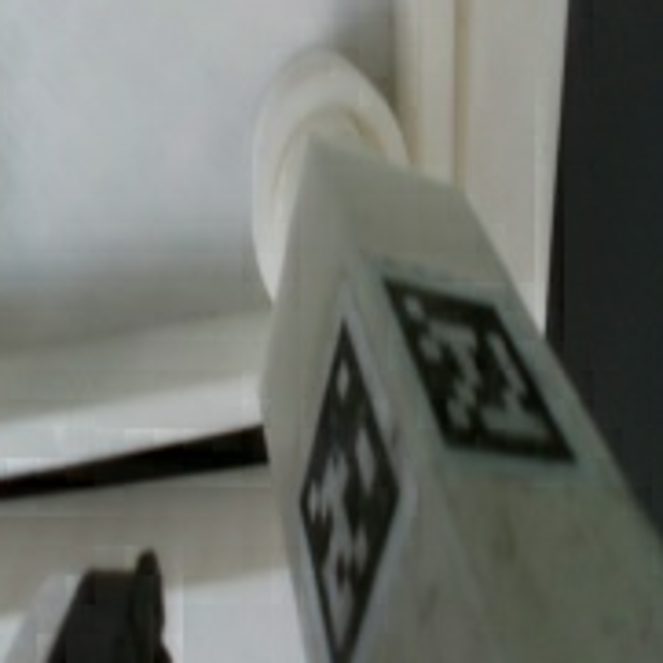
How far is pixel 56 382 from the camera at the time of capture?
0.127 metres

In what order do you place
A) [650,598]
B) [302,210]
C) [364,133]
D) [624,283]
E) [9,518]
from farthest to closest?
[624,283] → [9,518] → [364,133] → [302,210] → [650,598]

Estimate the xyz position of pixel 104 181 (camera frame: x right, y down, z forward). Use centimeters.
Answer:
(-5.1, -1.9, 13.4)

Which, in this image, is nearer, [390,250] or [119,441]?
[390,250]

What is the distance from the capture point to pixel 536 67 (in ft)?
0.382

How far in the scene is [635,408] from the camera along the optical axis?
0.170 metres

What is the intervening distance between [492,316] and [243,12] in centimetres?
7.6

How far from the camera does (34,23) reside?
0.413 feet

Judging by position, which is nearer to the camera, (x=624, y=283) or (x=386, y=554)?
(x=386, y=554)

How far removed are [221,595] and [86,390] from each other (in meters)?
0.038

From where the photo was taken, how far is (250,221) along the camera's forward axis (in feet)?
0.457

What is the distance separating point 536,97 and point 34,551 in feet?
0.398

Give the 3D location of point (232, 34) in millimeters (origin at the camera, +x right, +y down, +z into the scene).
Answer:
(-22, -38, 131)

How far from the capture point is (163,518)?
0.449 ft

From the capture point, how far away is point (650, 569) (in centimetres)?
6.4

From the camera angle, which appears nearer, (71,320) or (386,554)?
(386,554)

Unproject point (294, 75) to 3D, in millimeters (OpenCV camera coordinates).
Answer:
(-7, -29, 118)

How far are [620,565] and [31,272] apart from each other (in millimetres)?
125

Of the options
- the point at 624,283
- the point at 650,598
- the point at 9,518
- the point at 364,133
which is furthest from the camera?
the point at 624,283

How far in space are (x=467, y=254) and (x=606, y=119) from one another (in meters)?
0.086

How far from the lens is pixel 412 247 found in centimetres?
8.3

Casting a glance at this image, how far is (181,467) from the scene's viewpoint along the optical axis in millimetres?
147

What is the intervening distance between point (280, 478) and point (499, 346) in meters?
0.036
